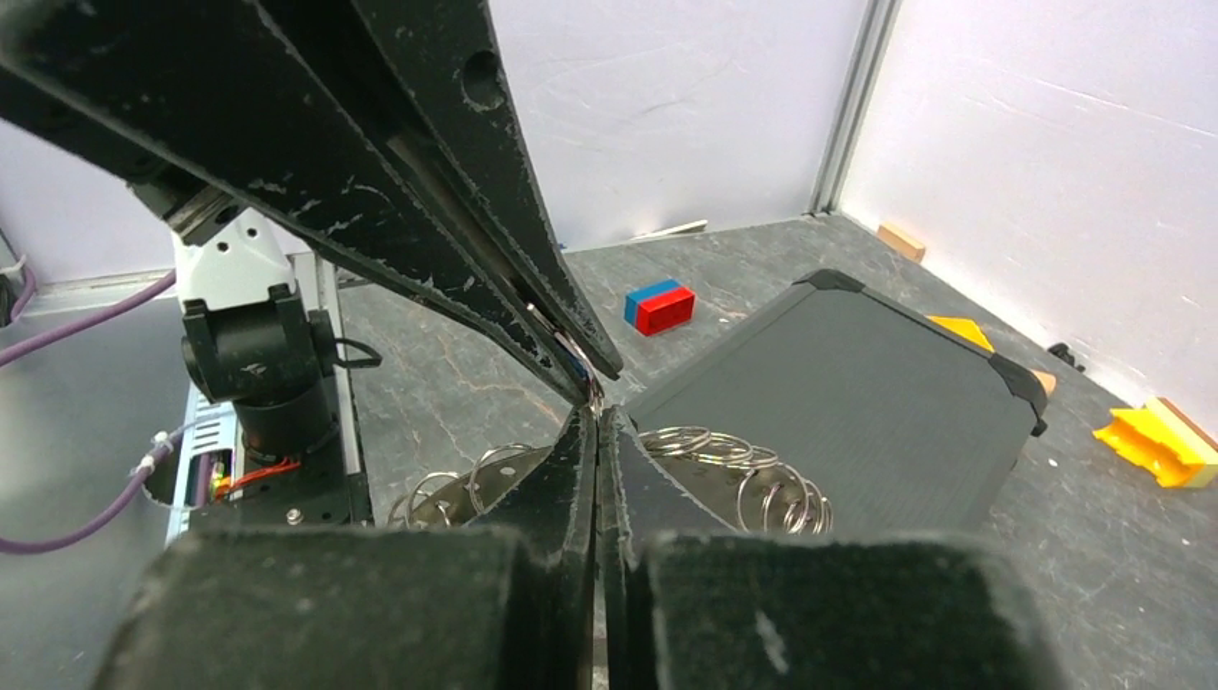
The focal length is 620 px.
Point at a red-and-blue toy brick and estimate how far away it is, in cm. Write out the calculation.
Pixel: (661, 302)
Edge pixels: (625, 319), (694, 295)
Apparent size = √((694 - 625)² + (319 - 295)²) = 73 px
Physical size ≈ 7.6 cm
Distance = focal length × physical size / apparent size = 620 × 7.6 / 73 = 64.5 cm
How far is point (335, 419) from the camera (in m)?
0.50
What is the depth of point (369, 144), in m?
0.09
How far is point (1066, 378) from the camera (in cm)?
63.7
